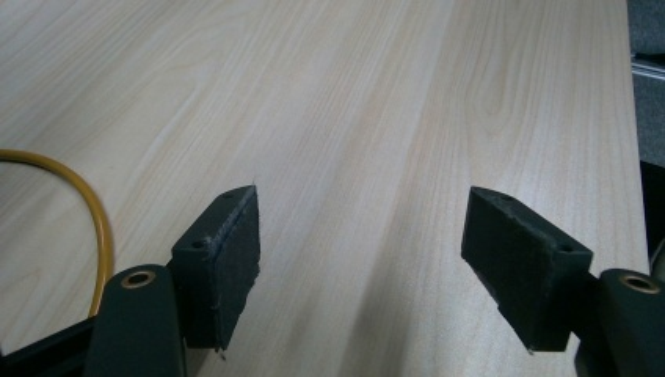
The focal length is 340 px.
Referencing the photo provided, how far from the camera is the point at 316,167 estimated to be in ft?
0.544

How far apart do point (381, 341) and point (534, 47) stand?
192 millimetres

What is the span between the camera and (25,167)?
168 millimetres

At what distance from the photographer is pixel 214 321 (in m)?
0.070

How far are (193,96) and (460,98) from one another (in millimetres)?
147

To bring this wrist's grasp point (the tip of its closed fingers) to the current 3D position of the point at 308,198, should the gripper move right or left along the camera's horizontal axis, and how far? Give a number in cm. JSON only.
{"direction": "left", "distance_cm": 2.1}

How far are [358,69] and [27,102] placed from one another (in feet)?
0.614

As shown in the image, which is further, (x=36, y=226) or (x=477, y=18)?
(x=477, y=18)

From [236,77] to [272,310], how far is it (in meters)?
0.132

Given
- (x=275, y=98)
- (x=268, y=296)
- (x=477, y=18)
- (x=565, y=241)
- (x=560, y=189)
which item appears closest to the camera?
(x=565, y=241)

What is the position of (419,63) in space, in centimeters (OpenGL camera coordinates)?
(5.1, 7.3, -19.9)

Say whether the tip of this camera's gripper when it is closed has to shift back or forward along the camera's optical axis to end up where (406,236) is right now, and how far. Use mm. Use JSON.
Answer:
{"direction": "forward", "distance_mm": 34}

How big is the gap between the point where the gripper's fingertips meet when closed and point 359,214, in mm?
40

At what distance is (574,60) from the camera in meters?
0.199

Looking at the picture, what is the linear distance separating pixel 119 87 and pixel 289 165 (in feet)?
0.376

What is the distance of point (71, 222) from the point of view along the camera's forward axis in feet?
0.501

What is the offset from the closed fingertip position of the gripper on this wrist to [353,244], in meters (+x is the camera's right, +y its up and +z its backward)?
(-0.001, -0.016, -0.033)

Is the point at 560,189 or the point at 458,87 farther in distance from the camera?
the point at 458,87

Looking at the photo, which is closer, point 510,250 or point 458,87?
point 510,250

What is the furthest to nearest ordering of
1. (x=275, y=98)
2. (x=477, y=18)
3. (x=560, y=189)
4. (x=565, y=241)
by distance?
(x=477, y=18) > (x=275, y=98) > (x=560, y=189) > (x=565, y=241)

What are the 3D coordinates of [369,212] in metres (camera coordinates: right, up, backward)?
(0.016, -0.011, -0.153)

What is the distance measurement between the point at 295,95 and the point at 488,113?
104 millimetres

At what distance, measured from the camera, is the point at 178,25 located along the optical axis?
0.220 m

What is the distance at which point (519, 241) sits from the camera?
0.077 m

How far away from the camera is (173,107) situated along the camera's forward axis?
0.186 metres

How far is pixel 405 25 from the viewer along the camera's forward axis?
216 mm

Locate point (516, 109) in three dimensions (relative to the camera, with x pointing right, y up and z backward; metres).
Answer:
(0.099, 0.043, -0.181)
